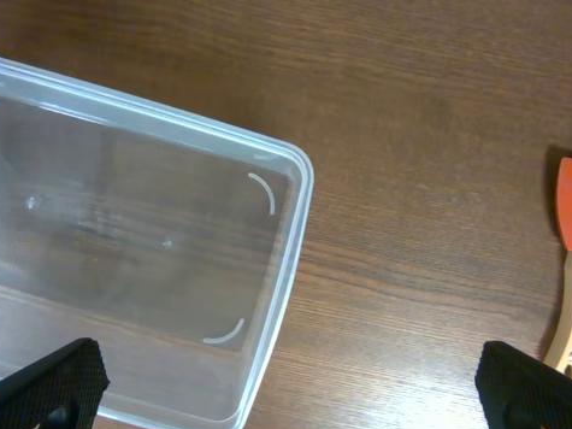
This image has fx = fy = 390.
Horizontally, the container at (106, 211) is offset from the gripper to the left.
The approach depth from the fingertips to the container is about 22 centimeters.
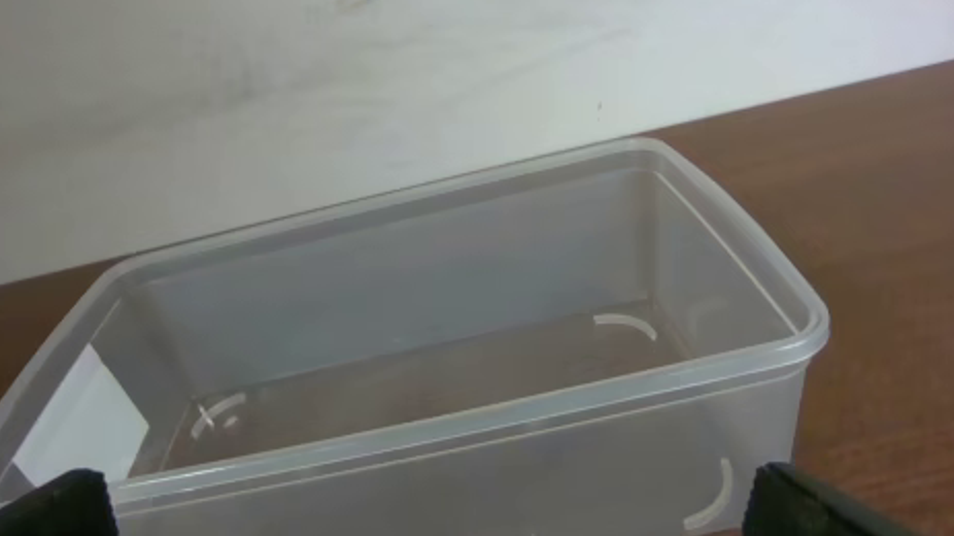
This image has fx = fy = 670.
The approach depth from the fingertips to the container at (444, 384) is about 24 centimeters.
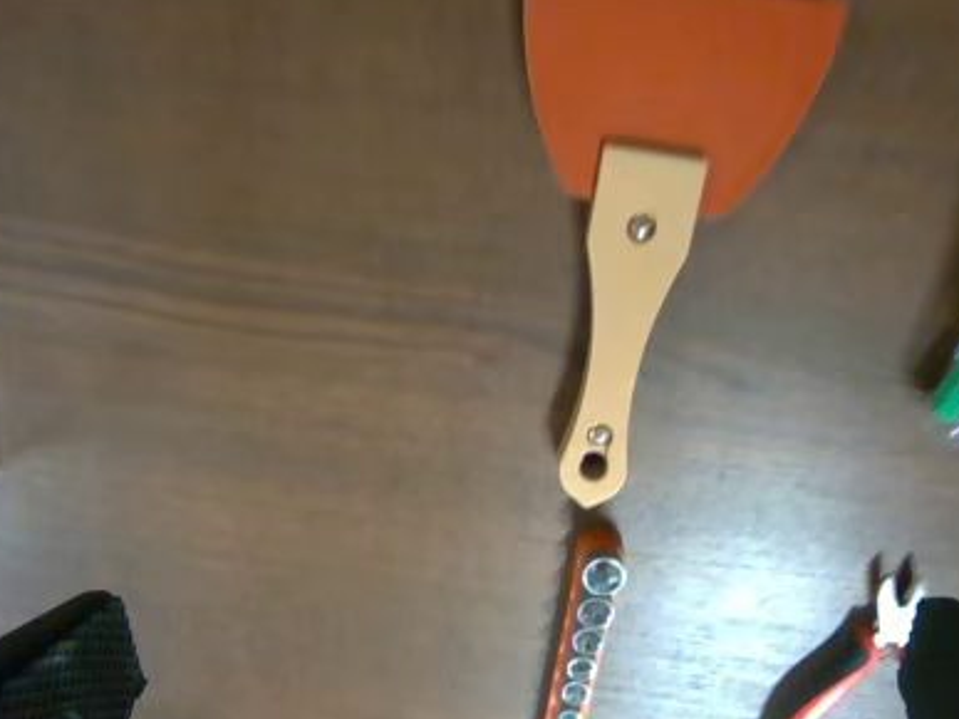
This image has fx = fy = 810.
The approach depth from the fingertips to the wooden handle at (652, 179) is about 19 centimeters.
